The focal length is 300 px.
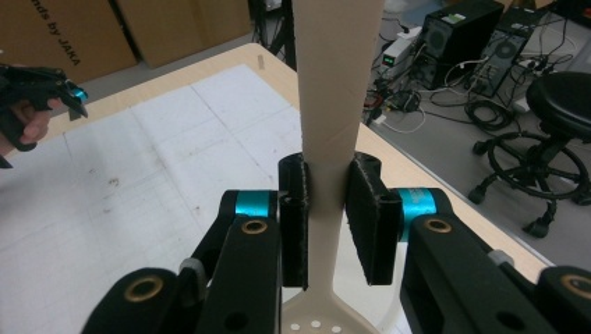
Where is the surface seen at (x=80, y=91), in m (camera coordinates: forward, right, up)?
(0.372, -0.266, 0.094)

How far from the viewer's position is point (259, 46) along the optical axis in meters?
0.764

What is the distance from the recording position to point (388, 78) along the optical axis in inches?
63.69

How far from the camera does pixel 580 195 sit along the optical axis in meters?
1.135

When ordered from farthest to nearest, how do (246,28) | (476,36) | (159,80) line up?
1. (246,28)
2. (476,36)
3. (159,80)

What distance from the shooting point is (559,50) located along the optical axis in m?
1.737

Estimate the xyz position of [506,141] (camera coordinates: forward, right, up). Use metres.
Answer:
(1.300, 0.915, 0.110)

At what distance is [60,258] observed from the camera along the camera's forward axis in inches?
15.78

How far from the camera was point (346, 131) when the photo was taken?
0.270 ft

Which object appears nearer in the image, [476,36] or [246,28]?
[476,36]

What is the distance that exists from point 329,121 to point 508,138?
139.6 centimetres

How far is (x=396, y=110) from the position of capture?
1.523 meters

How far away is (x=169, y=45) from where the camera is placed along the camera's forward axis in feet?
5.965

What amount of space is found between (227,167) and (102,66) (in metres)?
1.714

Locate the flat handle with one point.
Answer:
(335, 105)

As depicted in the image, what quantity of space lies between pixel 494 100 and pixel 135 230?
5.465 feet

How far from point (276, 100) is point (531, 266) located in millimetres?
472

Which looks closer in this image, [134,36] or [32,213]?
[32,213]
